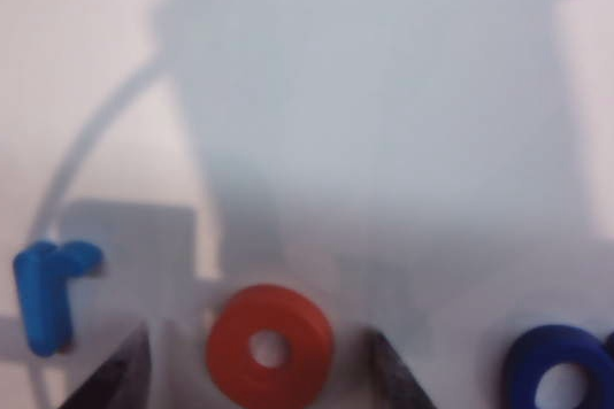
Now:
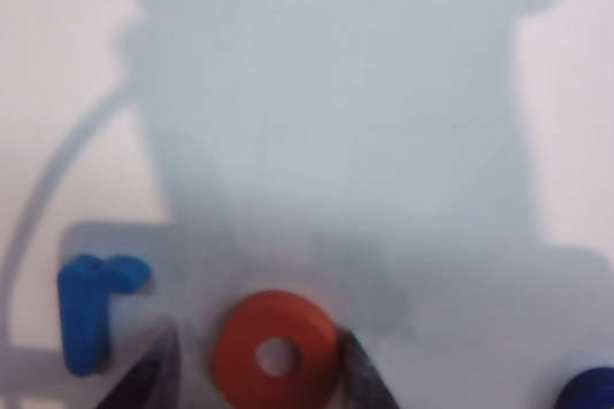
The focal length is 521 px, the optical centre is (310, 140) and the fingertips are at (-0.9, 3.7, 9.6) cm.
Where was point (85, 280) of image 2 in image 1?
[39, 264]
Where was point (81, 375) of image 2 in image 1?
[43, 355]
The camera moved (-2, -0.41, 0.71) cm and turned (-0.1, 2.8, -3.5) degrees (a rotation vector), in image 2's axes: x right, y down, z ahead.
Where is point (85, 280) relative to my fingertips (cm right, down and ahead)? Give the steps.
In image 1: (39, 264)
Lens distortion: small
Corrected for the turn = (39, 264) rotated by (0.1, -2.8, 3.5) degrees = (-1, 248)
Parallax in x = -1 - 85 = -86 px
Pixels from centre = -1 - 310 = -311 px
Depth = (focal length * move right - pixels from centre * move ahead) / parallax = (521 * (-2) - (-311) * 0.71) / (-86) = (-1042 - (-220.81)) / (-86) = -821.19 / (-86) = 9.5 cm
Right of the camera = (x - centre x) * depth / focal length = (85 - 310) * 9.5 / 521 = -4.1 cm
Down from the camera = (y - centre y) * depth / focal length = (280 - 140) * 9.5 / 521 = 2.6 cm
From the fingertips = (right, down, depth) - fingertips = (-4.1, 2.6, 9.5) - (-0.9, 3.7, 9.6) = (-3.2, -1.1, -0.1) cm
Between the fingers? maybe
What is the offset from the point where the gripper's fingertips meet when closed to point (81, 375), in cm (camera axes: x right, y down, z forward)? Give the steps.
In image 1: (43, 355)
Lens distortion: small
Corrected for the turn = (43, 355) rotated by (0.1, -2.8, 3.5) degrees = (-3, 342)
Parallax in x = -3 - 81 = -84 px
Pixels from centre = -3 - 310 = -313 px
Depth = (focal length * move right - pixels from centre * move ahead) / parallax = (521 * (-2) - (-313) * 0.71) / (-84) = (-1042 - (-222.23)) / (-84) = -819.77 / (-84) = 9.8 cm
Right of the camera = (x - centre x) * depth / focal length = (81 - 310) * 9.8 / 521 = -4.3 cm
Down from the camera = (y - centre y) * depth / focal length = (375 - 140) * 9.8 / 521 = 4.4 cm
From the fingertips = (right, down, depth) - fingertips = (-4.3, 4.4, 9.8) - (-0.9, 3.7, 9.6) = (-3.4, 0.7, 0.2) cm
Between the fingers? maybe
